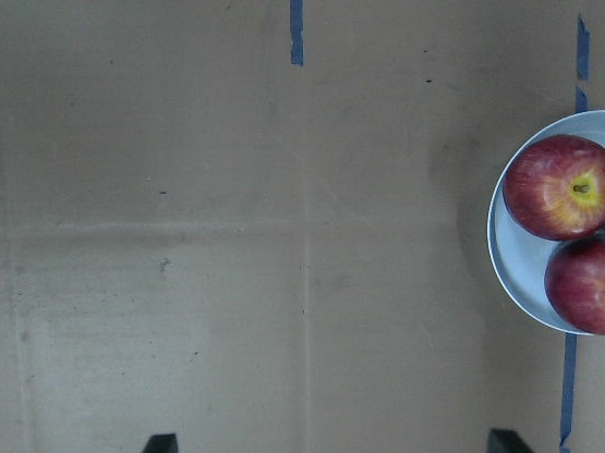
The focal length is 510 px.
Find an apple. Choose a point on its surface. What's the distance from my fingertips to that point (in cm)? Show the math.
Where the fingertips would meet: pixel (329, 445), depth ~ 16.0 cm
Apple: pixel (563, 184), depth ~ 35.5 cm
Ahead = object depth - fingertip depth = 35.5 - 16.0 = 19.5 cm
Right of the fingertips ~ 17.9 cm
Down from the fingertips ~ -11.3 cm
Distance = sqrt(ahead**2 + right**2 + down**2) = sqrt(19.5**2 + 17.9**2 + (-11.3)**2) = 28.8 cm
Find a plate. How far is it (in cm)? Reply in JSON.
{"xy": [519, 253], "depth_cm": 42.1}
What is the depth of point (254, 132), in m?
0.42
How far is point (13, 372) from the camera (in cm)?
44.4
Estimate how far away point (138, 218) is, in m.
0.43
